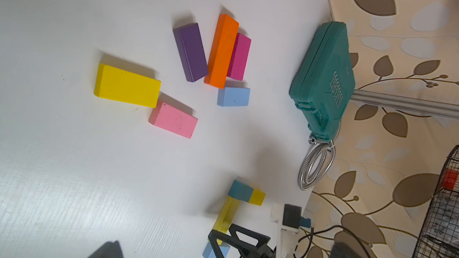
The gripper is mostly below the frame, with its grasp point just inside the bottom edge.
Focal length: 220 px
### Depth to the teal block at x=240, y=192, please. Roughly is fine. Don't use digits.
Forty-one centimetres

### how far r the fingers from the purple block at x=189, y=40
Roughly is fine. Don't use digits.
Twenty-two centimetres

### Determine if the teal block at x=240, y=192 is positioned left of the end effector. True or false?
False

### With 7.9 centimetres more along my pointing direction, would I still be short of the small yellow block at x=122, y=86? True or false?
True

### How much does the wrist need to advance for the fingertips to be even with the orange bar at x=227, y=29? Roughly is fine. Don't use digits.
Twenty-five centimetres

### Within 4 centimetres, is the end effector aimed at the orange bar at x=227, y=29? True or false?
False

